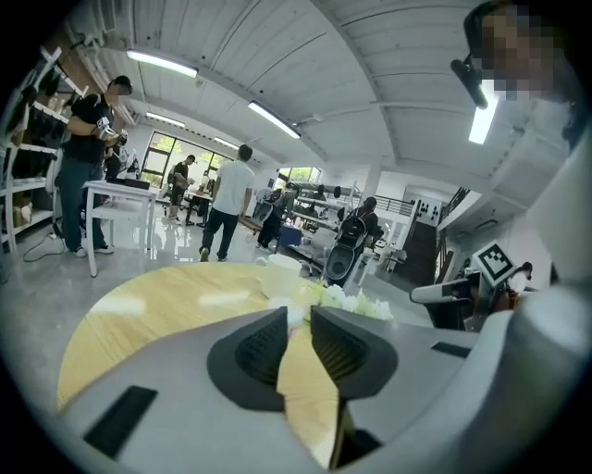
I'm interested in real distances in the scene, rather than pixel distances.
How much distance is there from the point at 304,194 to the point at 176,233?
3057 mm

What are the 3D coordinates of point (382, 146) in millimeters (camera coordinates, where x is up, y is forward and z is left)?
(1896, 2292, -1768)

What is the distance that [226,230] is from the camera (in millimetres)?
1711

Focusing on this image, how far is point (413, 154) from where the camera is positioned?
2.028 m

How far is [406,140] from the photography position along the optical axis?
1783mm

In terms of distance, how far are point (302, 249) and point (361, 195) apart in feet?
5.963

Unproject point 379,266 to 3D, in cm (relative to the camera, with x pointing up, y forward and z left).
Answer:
(-87.6, 408.3, -269.4)

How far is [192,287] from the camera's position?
9.78 inches

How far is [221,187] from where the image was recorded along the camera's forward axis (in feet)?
4.938

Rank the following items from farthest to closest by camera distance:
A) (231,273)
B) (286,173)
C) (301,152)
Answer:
(286,173) > (301,152) > (231,273)

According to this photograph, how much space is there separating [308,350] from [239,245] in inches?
112.82

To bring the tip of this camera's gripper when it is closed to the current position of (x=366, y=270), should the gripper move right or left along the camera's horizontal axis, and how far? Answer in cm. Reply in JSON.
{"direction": "right", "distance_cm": 145.6}

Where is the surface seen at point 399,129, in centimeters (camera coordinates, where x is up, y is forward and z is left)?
(181.6, 163.4, -169.6)

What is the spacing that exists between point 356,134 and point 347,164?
1.011 m

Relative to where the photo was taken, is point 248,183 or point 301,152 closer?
point 248,183

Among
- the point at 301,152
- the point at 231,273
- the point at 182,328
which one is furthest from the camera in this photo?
the point at 301,152

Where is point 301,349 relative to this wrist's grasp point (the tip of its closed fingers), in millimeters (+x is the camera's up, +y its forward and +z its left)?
(-130, 87, 0)

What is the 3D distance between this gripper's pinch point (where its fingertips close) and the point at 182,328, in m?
0.206

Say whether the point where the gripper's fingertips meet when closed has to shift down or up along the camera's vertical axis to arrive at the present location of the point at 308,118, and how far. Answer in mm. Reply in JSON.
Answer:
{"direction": "up", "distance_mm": 2226}

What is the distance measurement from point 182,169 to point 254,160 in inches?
115.56

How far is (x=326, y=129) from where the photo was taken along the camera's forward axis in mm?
2464

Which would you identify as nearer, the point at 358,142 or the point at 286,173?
the point at 358,142

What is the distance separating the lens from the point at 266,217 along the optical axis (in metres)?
2.598

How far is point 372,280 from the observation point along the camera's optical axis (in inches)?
118.61

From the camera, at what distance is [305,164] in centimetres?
420.7

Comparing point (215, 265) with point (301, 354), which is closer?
point (301, 354)

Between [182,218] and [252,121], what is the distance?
3081 millimetres
